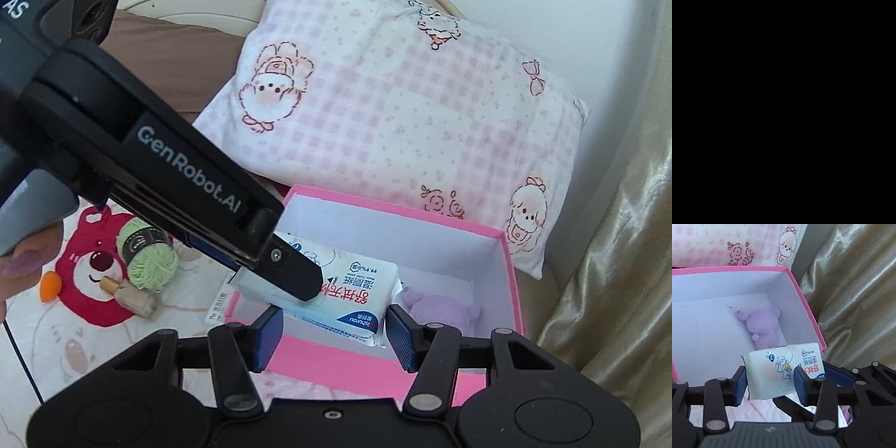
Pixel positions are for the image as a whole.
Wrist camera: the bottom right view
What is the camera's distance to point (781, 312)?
1.515ft

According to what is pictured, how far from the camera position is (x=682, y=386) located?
0.086 m

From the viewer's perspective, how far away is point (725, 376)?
0.350 m

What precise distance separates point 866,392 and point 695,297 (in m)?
0.378

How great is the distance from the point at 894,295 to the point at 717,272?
61.5 centimetres

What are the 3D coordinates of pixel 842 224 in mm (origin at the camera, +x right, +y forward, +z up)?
(226, 578, 406)

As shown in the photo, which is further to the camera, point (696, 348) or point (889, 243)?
point (889, 243)

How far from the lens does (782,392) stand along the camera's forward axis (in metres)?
0.150

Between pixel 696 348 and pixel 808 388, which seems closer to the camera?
pixel 808 388

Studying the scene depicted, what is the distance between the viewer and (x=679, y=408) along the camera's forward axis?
66 millimetres

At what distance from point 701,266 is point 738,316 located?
0.150 m

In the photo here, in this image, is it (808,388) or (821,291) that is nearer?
(808,388)

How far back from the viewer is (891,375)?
0.172 metres

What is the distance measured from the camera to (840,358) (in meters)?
0.801

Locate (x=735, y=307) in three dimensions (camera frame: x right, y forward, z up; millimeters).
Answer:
(-114, 423, 67)

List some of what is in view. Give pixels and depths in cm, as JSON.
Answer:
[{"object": "pink box", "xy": [796, 301], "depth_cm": 41.6}, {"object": "wipes pack", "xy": [780, 370], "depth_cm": 15.5}]

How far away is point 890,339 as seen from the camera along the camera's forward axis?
0.620 metres

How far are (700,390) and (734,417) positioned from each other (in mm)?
274
